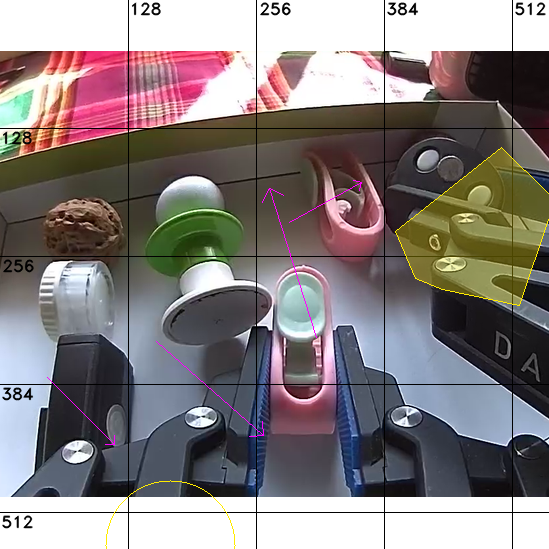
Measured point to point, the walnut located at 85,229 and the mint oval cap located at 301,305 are 7.4 cm apart.
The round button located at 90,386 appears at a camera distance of 9.6 cm.
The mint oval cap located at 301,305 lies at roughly 11.6 cm from the camera.
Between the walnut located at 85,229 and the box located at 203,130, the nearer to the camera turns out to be the walnut.
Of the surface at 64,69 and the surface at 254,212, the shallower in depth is the surface at 254,212.
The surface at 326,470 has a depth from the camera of 11.2 cm.
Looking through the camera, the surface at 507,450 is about 6.6 cm away.
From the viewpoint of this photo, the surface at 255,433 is 7.9 cm away.
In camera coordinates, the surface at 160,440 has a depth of 7.5 cm.
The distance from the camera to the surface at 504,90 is 19.3 cm.
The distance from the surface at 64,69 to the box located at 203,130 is 17.0 cm.
